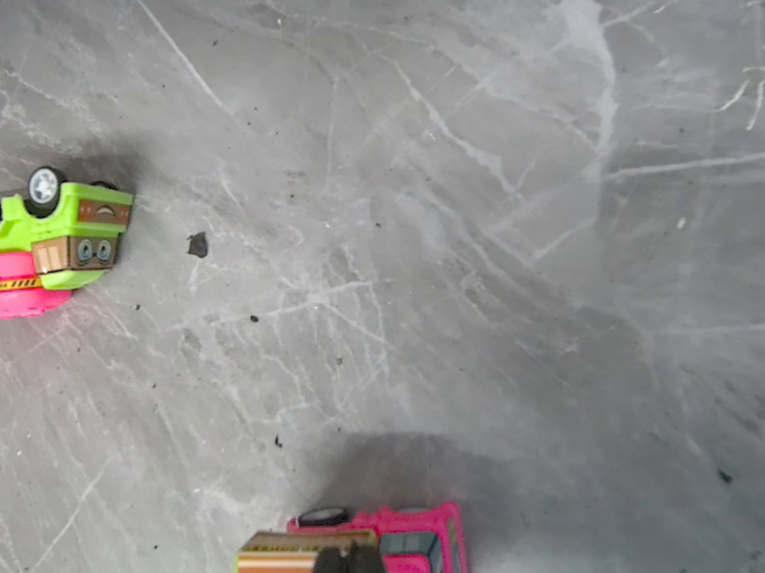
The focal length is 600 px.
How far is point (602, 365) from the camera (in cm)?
14.7
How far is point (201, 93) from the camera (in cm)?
19.2
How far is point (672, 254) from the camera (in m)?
0.147
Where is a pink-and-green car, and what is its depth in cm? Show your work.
Position in the image: (40, 241)
Endpoints: (40, 167), (49, 312)
Span in pixels = sqrt((49 - 40)^2 + (312 - 167)^2) = 145 px
Actual span ≈ 4.1 cm
Distance from the camera = focal length * actual span / span in pixels = 600 * 4.1 / 145 = 17.0 cm
